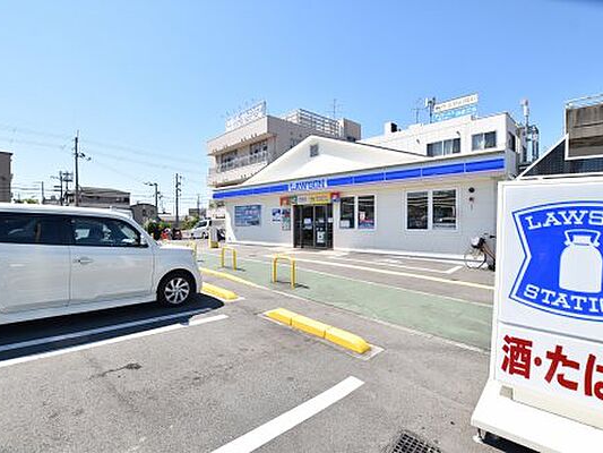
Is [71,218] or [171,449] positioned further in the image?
[71,218]

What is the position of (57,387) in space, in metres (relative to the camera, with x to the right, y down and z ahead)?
(-2.37, 1.56, 2.94)

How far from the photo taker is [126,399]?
280 centimetres

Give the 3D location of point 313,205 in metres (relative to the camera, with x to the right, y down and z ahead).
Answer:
(0.59, -1.02, 15.19)

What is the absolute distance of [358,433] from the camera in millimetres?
2439

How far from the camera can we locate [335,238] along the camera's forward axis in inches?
565

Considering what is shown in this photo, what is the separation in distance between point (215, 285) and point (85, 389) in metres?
4.34

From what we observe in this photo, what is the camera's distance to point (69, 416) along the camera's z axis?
100 inches

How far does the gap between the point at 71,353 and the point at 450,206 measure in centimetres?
1132

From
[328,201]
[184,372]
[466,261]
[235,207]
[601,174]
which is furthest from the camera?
[235,207]

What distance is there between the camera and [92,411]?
2606 millimetres

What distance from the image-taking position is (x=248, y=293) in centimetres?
662

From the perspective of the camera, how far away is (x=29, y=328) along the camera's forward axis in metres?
4.39

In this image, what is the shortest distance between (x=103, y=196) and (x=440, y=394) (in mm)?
71949

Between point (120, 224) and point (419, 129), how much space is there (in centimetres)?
2594

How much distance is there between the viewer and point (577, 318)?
2.19m

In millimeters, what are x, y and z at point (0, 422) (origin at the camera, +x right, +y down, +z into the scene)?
(-2426, 1581, 2430)

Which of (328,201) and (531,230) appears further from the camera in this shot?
(328,201)

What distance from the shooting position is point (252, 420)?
2.55 metres

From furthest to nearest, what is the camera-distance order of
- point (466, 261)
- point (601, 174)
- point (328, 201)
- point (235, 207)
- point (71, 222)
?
point (235, 207)
point (328, 201)
point (466, 261)
point (71, 222)
point (601, 174)

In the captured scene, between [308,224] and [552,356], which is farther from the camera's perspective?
[308,224]

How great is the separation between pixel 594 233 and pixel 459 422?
5.75 feet

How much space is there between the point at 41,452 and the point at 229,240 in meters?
18.1
